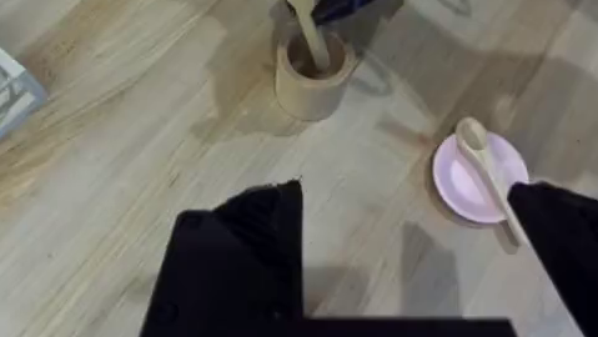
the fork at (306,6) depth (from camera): 28 centimeters
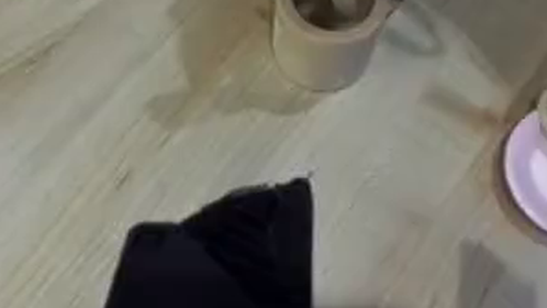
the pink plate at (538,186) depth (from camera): 36 centimeters
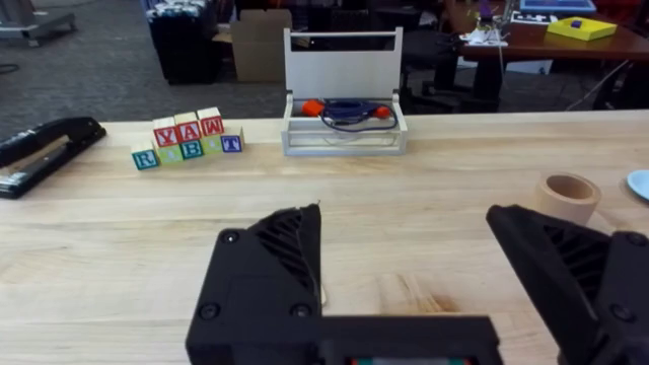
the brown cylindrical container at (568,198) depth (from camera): 37 centimeters
